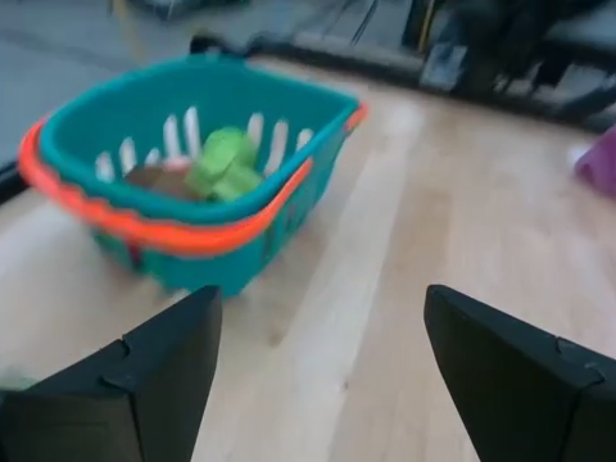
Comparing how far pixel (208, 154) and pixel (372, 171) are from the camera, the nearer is pixel (208, 154).
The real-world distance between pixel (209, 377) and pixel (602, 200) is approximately 0.507 m.
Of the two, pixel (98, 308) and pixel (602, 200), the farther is pixel (602, 200).
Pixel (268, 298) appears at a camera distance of 0.288 m.
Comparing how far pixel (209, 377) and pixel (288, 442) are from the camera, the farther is pixel (288, 442).
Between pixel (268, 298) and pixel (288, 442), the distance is 0.099 m.
